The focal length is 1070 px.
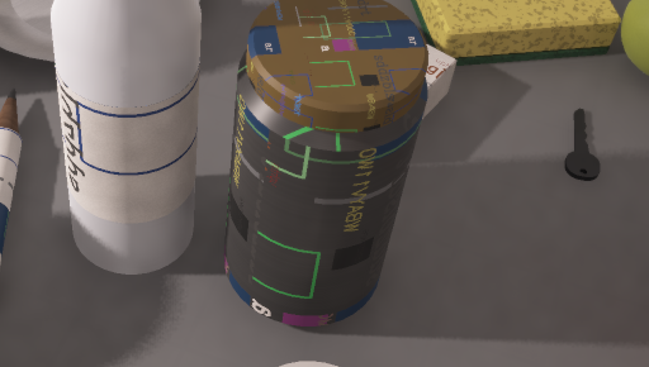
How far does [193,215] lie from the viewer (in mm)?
517

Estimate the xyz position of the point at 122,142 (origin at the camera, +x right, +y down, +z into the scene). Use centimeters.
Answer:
(-8.3, -1.7, 43.6)

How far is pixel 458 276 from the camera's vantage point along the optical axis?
0.530 m

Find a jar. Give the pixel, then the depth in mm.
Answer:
[321,152], 403 mm

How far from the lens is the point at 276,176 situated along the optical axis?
421mm

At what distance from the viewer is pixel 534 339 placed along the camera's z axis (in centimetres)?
51.2

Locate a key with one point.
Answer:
[581,153]

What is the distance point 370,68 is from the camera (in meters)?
0.404

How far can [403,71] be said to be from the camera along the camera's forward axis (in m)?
0.405

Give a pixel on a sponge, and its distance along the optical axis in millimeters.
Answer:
[512, 5], 625 millimeters

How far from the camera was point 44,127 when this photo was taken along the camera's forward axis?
0.562 meters

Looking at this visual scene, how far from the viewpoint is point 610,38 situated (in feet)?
2.093
